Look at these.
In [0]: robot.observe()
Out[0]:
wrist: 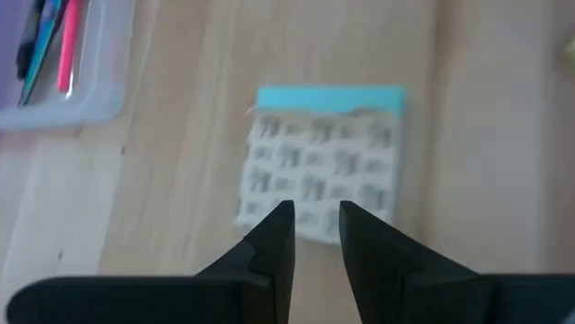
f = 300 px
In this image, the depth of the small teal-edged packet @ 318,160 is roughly fifteen centimetres.
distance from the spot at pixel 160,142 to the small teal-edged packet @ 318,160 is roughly eleven centimetres
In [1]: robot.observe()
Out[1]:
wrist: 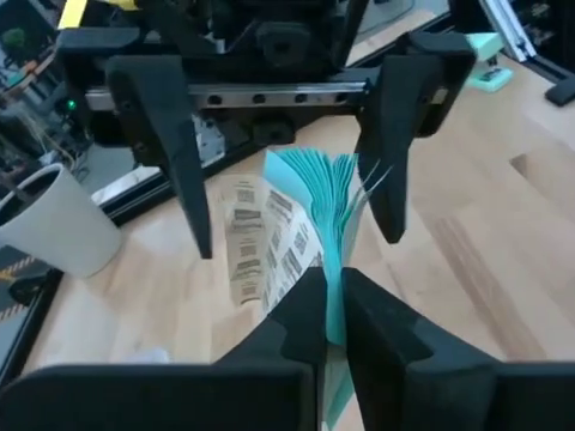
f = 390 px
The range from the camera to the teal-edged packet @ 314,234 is twelve centimetres.
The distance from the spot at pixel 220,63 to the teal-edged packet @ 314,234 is ten centimetres.
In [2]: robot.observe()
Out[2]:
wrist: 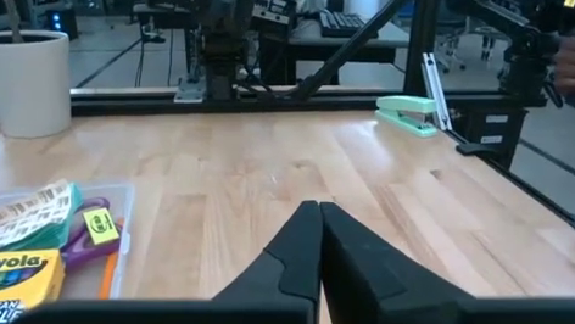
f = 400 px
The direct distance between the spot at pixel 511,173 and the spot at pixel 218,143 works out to forty-one centimetres.
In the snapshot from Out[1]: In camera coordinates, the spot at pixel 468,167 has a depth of thirty-eight centimetres.
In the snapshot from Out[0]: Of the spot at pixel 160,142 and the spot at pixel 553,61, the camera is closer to the spot at pixel 553,61.
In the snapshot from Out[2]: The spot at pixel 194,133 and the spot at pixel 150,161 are eleven centimetres apart.
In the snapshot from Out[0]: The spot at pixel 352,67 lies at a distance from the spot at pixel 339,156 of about five centimetres.
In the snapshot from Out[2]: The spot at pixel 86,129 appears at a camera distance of sixty-two centimetres.
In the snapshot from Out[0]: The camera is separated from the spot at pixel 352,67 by sixteen centimetres.
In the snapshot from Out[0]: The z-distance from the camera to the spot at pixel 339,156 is fourteen centimetres.
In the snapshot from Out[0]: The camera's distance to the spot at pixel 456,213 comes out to thirteen centimetres.
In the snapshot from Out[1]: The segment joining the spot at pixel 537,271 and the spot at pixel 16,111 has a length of four hundred ninety-eight centimetres.
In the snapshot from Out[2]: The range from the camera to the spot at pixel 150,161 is fifty-three centimetres.
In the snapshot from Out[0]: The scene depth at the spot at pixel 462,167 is fourteen centimetres.
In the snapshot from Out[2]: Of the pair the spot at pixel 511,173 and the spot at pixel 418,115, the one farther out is the spot at pixel 418,115.
